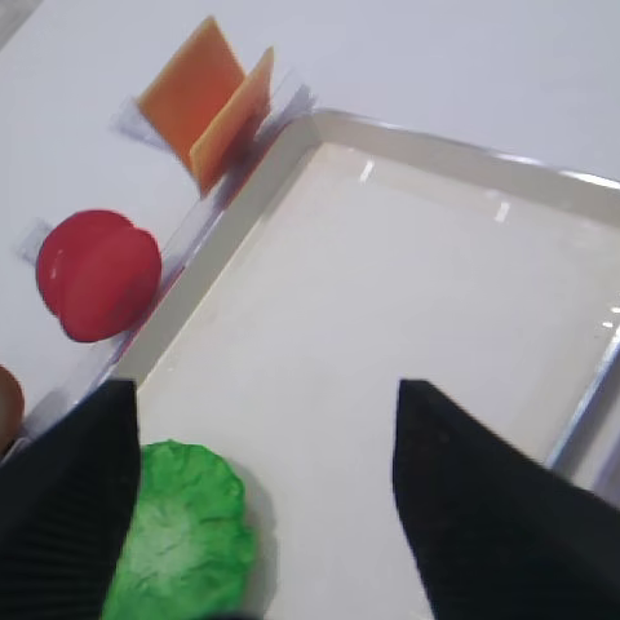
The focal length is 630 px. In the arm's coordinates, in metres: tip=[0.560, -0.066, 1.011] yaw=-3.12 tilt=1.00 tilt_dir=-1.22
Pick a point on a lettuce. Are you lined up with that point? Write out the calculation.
Lettuce: at (181, 543)
Going straight down, the gripper lands at: (472, 567)
Error right in the image ≈ -0.148 m
Error up in the image ≈ 0.017 m
Image right, in the arm's axes = (cos(yaw), sin(yaw)) = (cos(-3.12), sin(-3.12)) = (-1.000, -0.022)
Image up, in the arm's axes = (-sin(yaw), cos(yaw)) = (0.022, -1.000)
Move = error right · image right + error up · image up = -0.148 · (-1.000, -0.022) + 0.017 · (0.022, -1.000) = (0.148, -0.014) m
Target = tip + move = (0.560, -0.066) + (0.148, -0.014) = (0.708, -0.080) m
Length of the move = √(0.148² + (-0.014)²) = 0.149 m
Lined up (within 0.02 m)? 0.149 ≥ 0.02, so no
